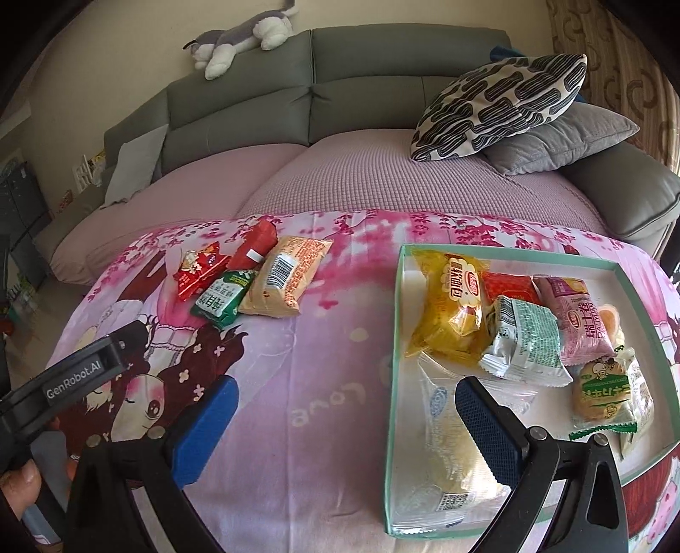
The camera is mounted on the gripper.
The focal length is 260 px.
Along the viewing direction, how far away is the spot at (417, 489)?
roughly 10.9 centimeters
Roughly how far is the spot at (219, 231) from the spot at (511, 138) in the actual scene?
roughly 54.4 centimeters
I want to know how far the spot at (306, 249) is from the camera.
roughly 24.9 centimeters
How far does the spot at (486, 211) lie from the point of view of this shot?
roughly 32.4 centimeters
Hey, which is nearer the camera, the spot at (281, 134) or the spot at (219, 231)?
the spot at (219, 231)
